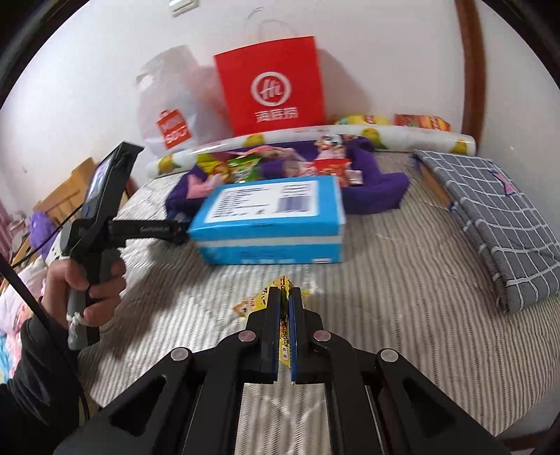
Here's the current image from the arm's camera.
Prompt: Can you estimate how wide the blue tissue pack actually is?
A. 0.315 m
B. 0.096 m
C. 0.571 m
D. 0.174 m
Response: B. 0.096 m

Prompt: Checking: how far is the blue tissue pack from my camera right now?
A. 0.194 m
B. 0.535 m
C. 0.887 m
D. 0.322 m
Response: A. 0.194 m

